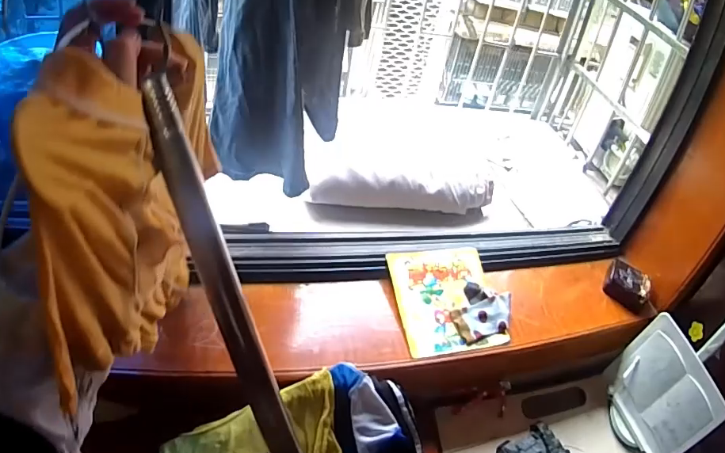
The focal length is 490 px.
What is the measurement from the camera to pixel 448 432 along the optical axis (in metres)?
0.893

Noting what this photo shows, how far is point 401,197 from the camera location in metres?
1.063

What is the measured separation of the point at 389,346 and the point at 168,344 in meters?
0.370

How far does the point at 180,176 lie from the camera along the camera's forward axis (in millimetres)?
300

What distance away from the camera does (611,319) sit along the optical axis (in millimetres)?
1013

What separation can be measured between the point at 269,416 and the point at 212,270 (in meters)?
0.132

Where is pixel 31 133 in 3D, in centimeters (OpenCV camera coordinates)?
(-13.3, -3.7, 16.2)

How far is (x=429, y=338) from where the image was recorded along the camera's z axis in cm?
86.1

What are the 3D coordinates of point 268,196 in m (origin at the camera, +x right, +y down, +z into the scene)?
(-0.193, -0.062, 0.993)

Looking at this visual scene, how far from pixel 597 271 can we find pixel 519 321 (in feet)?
1.039

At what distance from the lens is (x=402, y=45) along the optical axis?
850.2 centimetres

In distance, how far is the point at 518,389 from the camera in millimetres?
986

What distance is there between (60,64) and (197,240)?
159 millimetres

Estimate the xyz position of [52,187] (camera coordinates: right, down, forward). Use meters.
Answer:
(-0.128, -0.015, 0.174)

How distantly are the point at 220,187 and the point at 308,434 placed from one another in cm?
51.8

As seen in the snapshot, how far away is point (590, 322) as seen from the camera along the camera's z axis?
0.990 meters

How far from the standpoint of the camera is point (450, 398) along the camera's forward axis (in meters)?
0.946
